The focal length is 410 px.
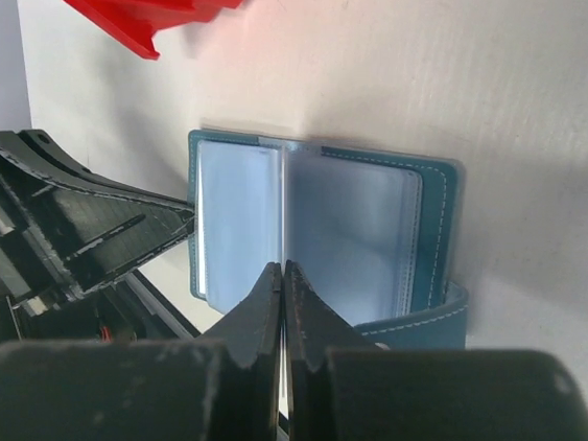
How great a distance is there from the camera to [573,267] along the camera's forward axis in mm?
121

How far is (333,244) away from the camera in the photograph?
7.03 inches

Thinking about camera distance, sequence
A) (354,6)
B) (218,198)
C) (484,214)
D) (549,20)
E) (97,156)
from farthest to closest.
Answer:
(97,156) > (218,198) > (354,6) > (484,214) > (549,20)

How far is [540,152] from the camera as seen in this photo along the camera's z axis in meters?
0.122

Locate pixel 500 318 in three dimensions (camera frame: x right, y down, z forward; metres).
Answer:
(0.070, 0.033, 0.138)

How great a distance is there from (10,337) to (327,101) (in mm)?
333

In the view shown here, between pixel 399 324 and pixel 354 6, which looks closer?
pixel 399 324

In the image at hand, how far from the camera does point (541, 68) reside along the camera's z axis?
0.389 feet

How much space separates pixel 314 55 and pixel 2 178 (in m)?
0.170

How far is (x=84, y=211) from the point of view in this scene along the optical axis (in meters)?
0.227

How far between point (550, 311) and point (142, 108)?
270 mm

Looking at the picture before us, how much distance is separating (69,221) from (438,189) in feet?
0.632

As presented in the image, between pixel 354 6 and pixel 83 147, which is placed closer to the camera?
pixel 354 6

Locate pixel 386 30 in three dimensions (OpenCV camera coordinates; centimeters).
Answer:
(3.4, -6.9, 15.0)

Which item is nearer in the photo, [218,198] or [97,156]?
[218,198]

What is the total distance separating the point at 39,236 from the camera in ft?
0.703

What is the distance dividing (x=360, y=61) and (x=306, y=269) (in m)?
0.091

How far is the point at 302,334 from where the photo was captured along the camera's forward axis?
0.276ft

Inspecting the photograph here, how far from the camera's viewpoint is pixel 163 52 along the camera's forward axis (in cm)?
25.8

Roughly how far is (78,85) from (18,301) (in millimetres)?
232

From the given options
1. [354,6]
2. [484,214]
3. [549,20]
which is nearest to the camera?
[549,20]

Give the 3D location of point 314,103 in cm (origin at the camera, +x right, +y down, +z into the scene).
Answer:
(1.0, -5.1, 18.0)

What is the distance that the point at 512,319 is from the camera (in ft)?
0.444
